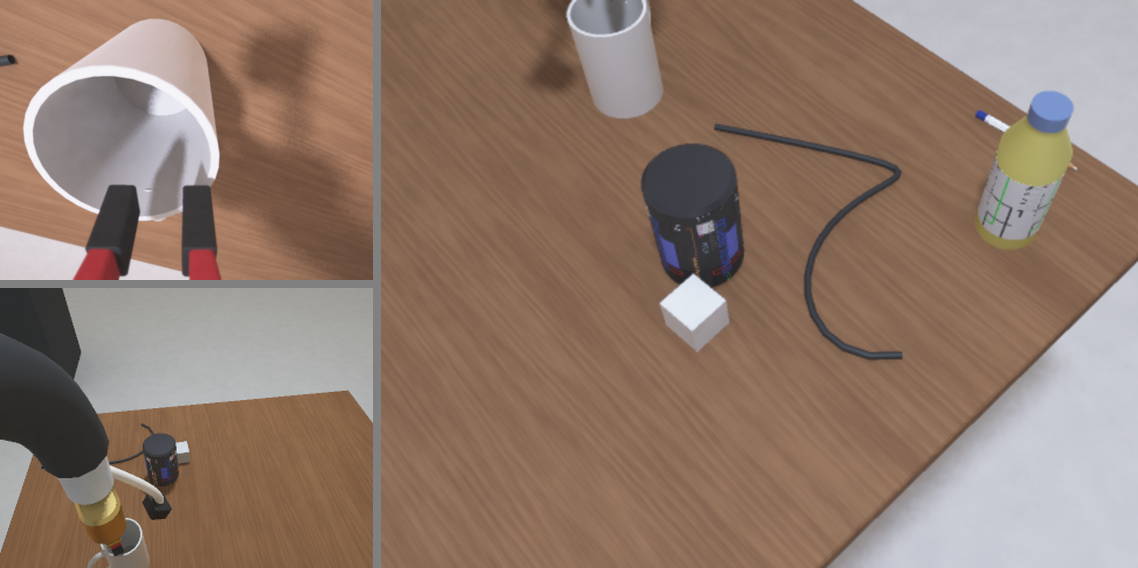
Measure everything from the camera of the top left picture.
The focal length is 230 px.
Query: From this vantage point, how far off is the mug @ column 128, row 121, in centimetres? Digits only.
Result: 16.8
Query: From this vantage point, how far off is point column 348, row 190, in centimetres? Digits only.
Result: 23.6
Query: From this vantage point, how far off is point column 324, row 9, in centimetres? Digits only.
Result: 14.7
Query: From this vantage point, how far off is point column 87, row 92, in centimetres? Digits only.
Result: 13.0
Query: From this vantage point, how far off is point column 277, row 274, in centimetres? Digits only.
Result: 33.5
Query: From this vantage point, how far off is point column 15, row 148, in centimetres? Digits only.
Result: 22.0
